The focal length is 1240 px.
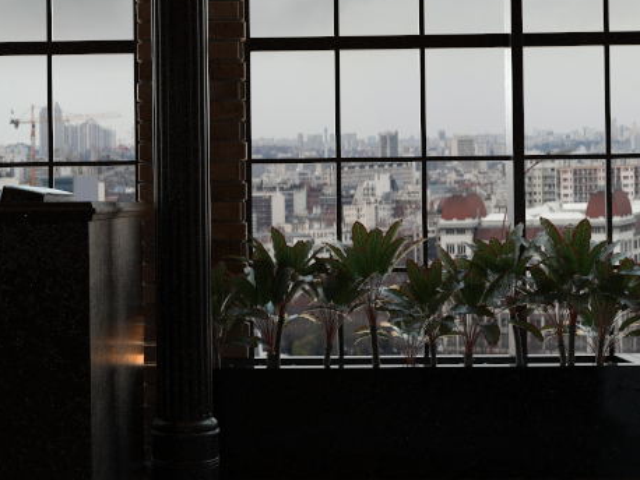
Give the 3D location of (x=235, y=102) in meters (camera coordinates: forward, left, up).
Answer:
(5.47, 0.38, 0.61)

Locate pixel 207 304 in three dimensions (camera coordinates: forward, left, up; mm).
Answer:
(4414, 402, -231)

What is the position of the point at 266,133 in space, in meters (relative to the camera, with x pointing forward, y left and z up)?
(5.69, 0.25, 0.49)

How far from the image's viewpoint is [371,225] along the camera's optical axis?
573 centimetres

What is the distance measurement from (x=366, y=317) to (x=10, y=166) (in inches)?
70.1

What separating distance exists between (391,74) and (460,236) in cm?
81

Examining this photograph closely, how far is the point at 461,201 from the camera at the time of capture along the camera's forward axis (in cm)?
575

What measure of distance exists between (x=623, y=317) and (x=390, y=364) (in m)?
1.14

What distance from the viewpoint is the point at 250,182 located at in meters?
5.61

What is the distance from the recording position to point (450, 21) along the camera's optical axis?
18.8 feet

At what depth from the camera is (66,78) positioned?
5.62 metres

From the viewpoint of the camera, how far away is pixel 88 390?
11.5 ft

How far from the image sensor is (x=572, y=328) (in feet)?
17.6

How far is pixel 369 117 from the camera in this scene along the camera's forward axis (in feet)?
18.8

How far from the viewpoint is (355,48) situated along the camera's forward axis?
18.7 ft

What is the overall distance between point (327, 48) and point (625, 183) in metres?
1.49

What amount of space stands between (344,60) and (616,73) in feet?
4.06

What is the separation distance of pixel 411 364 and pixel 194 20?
1.89m
